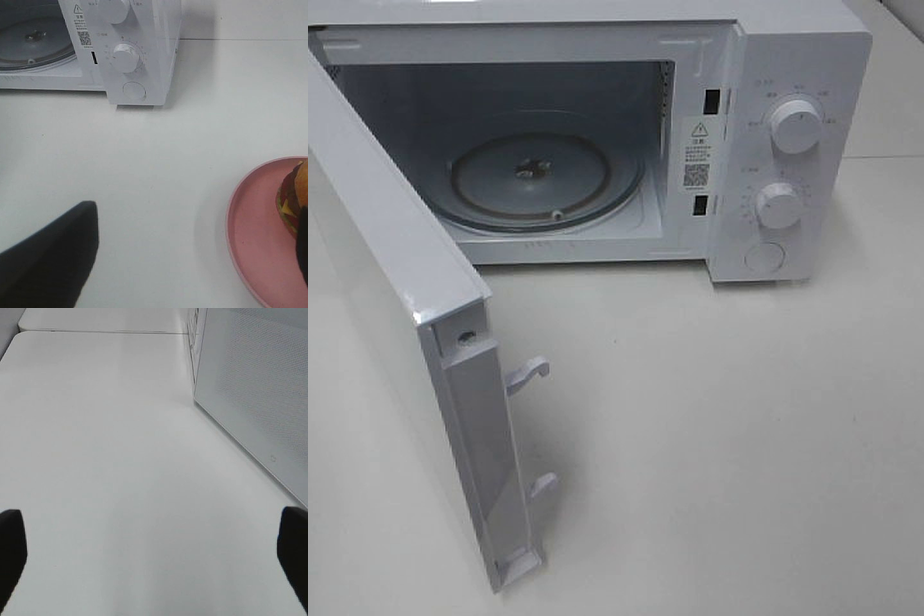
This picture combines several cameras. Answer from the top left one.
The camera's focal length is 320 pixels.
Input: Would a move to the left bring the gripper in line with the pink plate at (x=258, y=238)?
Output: No.
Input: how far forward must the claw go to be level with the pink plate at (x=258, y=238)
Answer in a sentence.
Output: The remaining forward travel before the fingers are even with the pink plate at (x=258, y=238) is 19.5 cm.
